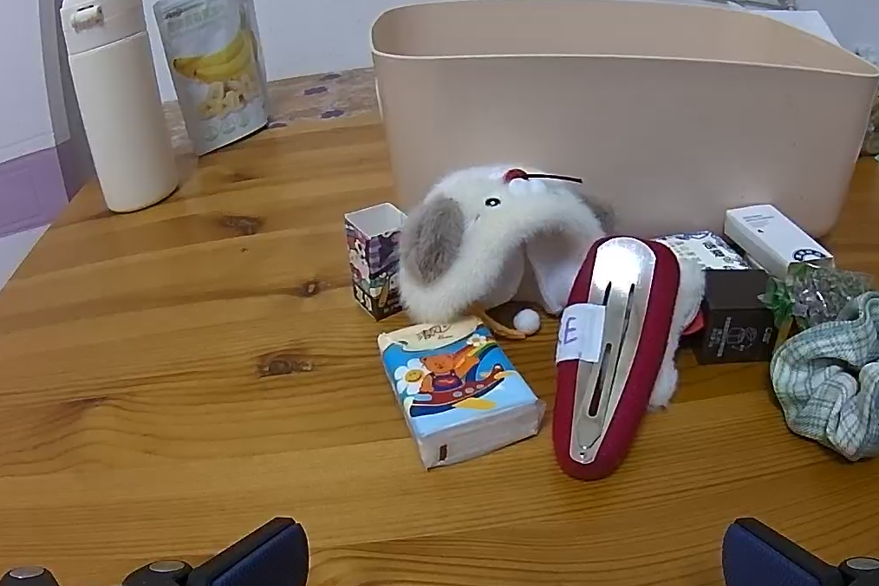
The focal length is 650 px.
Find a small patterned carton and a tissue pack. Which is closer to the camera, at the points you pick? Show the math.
Small patterned carton: at (375, 263), depth ~ 29.1 cm
Tissue pack: at (458, 388), depth ~ 24.3 cm
Compare the depths: 24.3 < 29.1
Answer: tissue pack
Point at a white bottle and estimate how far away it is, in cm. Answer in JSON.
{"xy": [120, 98], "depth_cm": 37.4}
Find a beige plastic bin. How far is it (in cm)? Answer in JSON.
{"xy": [631, 107], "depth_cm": 28.7}
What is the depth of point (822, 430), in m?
0.240
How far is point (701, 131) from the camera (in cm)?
30.1
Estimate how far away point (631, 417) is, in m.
0.237
